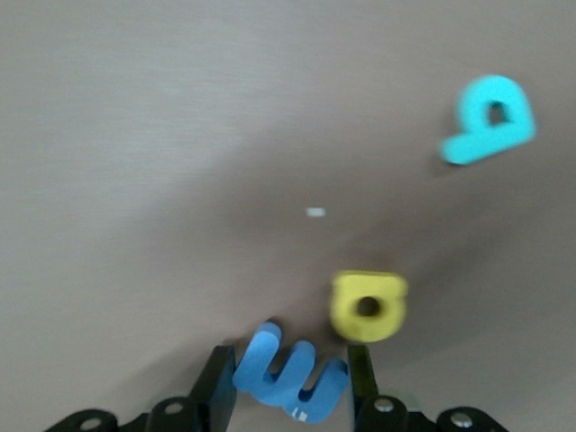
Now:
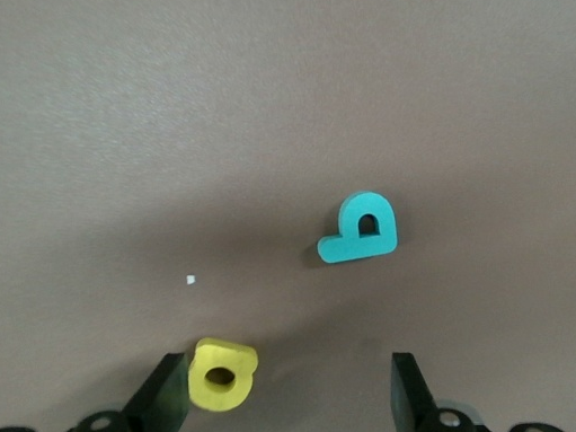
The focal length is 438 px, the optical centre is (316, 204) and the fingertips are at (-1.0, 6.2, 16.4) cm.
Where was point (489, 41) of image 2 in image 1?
out of view
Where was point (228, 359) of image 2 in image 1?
[374, 287]
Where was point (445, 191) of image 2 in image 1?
out of view
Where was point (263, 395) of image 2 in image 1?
[417, 319]
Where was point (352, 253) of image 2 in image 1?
[486, 148]
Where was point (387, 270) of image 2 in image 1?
[533, 158]
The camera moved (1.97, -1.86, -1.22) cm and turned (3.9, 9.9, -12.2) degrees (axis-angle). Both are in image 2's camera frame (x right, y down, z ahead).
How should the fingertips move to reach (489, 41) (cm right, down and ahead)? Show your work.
In image 1: out of view, so can't triangulate
Depth by eye ~ 18.6 cm
Right of the camera = (x - centre x) * depth / focal length = (489 - 316) * 18.6 / 438 = 7.3 cm
Down from the camera = (y - centre y) * depth / focal length = (41 - 204) * 18.6 / 438 = -6.9 cm
From the fingertips = (right, down, depth) - fingertips = (7.3, -6.9, 18.6) - (-1.0, 6.2, 16.4) = (8.3, -13.1, 2.2) cm
If I closed now, would that point be between the fingertips? no
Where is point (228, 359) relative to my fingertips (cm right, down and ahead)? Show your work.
In image 1: (374, 287)
Lens distortion: small
With the camera's turn undone = (374, 287) rotated by (-3.9, -9.9, 12.2) degrees = (277, 320)
Disparity in x = 277 - 228 = 49 px
Pixels from centre = 277 - 316 = -39 px
Depth = (focal length * move right - pixels from centre * move ahead) / disparity = (438 * 1.97 - (-39) * (-1.22)) / 49 = (862.86 - 47.58) / 49 = 815.28 / 49 = 16.6 cm
Right of the camera = (x - centre x) * depth / focal length = (228 - 316) * 16.6 / 438 = -3.3 cm
Down from the camera = (y - centre y) * depth / focal length = (359 - 204) * 16.6 / 438 = 5.9 cm
From the fingertips = (right, down, depth) - fingertips = (-3.3, 5.9, 16.6) - (-1.0, 6.2, 16.4) = (-2.3, -0.3, 0.2) cm
If I closed now, would that point be between the fingertips? maybe
